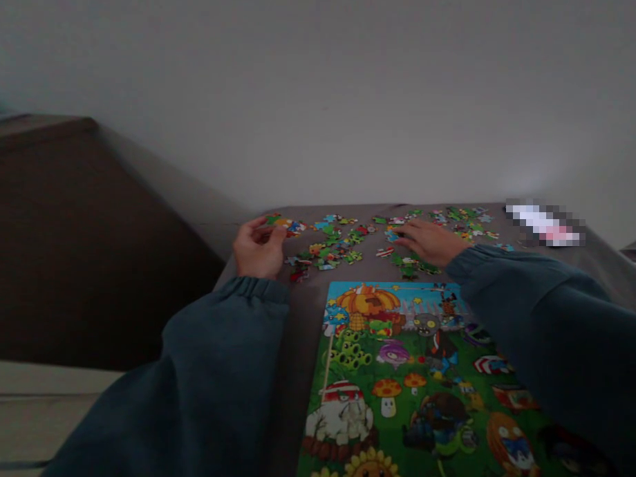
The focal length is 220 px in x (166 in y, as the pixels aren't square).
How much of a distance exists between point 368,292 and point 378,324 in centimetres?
6.1

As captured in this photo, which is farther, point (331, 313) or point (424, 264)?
point (424, 264)

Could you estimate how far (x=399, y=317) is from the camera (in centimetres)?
28.1

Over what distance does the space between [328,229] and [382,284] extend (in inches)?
7.26

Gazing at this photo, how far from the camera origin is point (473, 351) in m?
0.232

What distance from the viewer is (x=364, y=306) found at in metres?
0.302

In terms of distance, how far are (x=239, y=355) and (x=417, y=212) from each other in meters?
0.432

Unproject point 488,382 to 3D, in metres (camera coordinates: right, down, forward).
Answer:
(0.183, 0.210, 0.204)

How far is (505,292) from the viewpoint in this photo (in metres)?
0.196

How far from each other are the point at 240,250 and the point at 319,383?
0.227 m

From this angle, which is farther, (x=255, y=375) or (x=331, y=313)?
(x=331, y=313)

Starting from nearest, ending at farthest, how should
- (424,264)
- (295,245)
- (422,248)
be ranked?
(422,248), (424,264), (295,245)

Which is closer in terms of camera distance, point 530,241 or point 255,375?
point 255,375

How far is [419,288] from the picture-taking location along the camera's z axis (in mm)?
313

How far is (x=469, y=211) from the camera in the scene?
1.435 feet

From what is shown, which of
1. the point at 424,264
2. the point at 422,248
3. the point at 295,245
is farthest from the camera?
the point at 295,245

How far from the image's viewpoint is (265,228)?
1.223 feet

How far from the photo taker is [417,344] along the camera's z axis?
25.0 centimetres

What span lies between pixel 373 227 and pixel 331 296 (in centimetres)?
19.9

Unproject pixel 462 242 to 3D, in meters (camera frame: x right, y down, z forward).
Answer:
(0.198, 0.007, 0.270)

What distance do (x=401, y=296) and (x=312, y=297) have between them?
12.8 centimetres

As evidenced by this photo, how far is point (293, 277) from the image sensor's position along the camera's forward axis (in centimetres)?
36.2

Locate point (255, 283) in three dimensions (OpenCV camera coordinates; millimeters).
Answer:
(-70, 71, 285)
